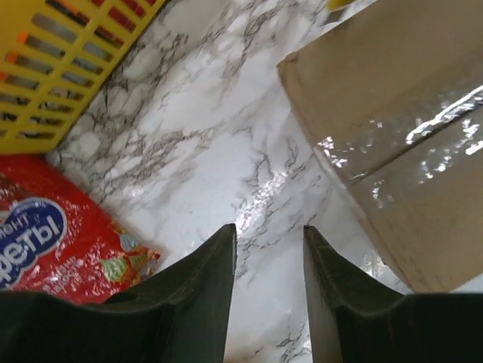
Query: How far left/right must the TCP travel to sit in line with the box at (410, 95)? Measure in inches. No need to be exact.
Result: Right by 3 inches.
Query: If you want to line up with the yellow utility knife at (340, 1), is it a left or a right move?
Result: Right.
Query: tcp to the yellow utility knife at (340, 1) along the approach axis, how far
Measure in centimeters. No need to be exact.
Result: Around 10 centimeters.
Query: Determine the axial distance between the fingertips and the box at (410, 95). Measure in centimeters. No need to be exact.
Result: Around 8 centimeters.
